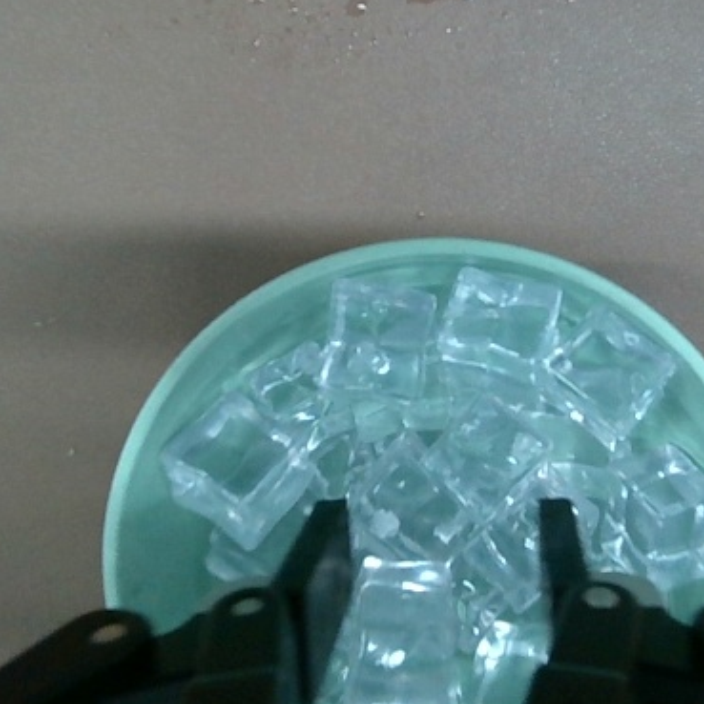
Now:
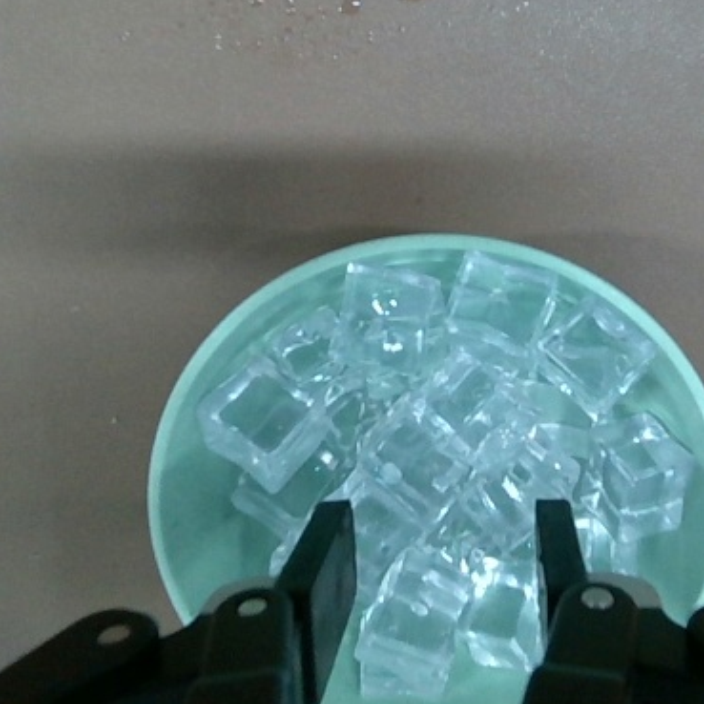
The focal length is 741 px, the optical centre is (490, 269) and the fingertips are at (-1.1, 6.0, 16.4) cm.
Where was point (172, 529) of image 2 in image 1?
[133, 593]
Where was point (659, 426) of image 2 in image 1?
[685, 458]
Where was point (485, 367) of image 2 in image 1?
[487, 399]
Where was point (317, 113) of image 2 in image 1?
[315, 119]
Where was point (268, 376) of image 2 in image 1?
[244, 418]
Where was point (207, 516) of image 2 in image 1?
[174, 580]
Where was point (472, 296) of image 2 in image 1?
[471, 316]
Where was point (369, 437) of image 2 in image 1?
[360, 484]
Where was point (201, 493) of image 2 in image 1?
[167, 554]
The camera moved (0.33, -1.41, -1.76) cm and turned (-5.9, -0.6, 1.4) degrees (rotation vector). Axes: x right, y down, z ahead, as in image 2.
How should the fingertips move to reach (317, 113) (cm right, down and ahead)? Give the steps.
Same point in image 1: (315, 119)
Lens distortion: small
Corrected for the turn = (315, 119) rotated by (5.9, 0.6, -1.4) degrees = (314, 42)
Disparity in y = 42 − 113 = -71 px
Pixels from centre = 42 − 269 = -227 px
Depth = (focal length × move down − pixels from centre × move ahead) / disparity = (741 × (-1.41) − (-227) × (-1.76)) / (-71) = (-1044.81 − 399.52) / (-71) = -1444.33 / (-71) = 20.3 cm
Right of the camera = (x − centre x) × depth / focal length = (317 − 490) × 20.3 / 741 = -4.7 cm
Down from the camera = (y − centre y) × depth / focal length = (113 − 269) × 20.3 / 741 = -4.3 cm
Offset = (right, down, depth) − fingertips = (-4.7, -4.3, 20.3) − (-1.1, 6.0, 16.4) = (-3.6, -10.3, 3.9) cm
Between the fingers? no
